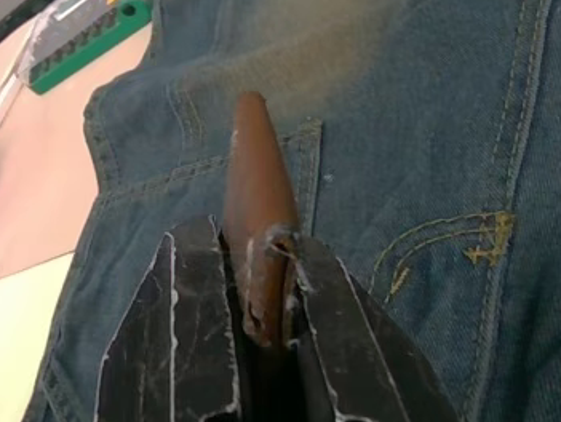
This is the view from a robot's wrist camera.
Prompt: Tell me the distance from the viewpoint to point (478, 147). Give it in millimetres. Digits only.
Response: 230

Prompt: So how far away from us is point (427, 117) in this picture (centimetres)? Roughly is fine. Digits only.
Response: 25

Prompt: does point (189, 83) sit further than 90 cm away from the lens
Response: No

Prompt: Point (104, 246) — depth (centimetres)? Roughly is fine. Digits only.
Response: 34

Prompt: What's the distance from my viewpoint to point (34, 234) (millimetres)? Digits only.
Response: 410

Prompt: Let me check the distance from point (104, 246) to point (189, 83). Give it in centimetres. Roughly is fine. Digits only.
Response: 11

